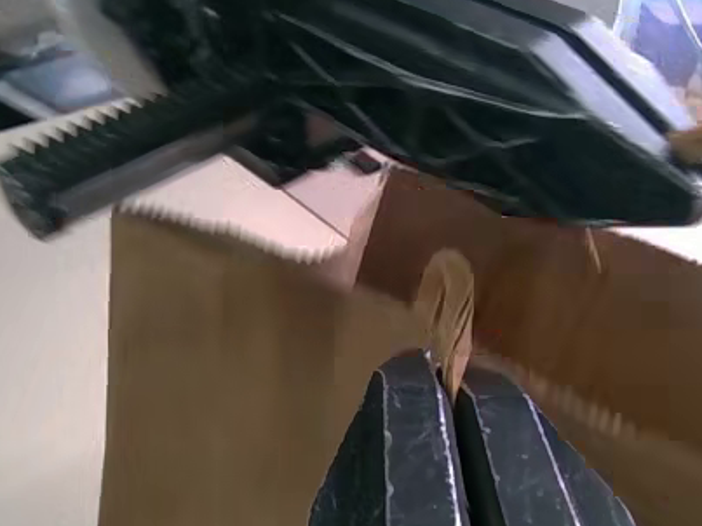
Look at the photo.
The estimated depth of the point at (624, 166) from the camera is 9.1 centimetres.
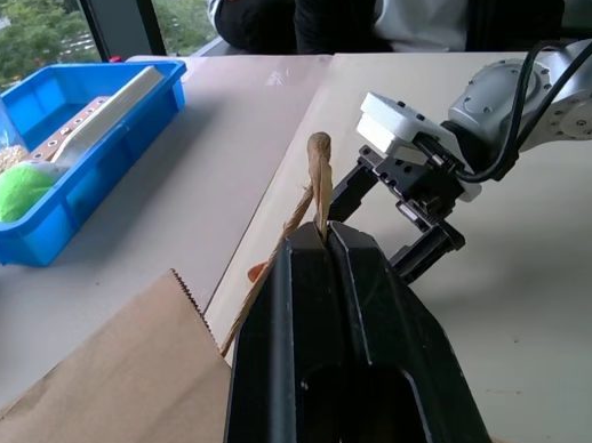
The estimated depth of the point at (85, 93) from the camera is 62.1 centimetres.
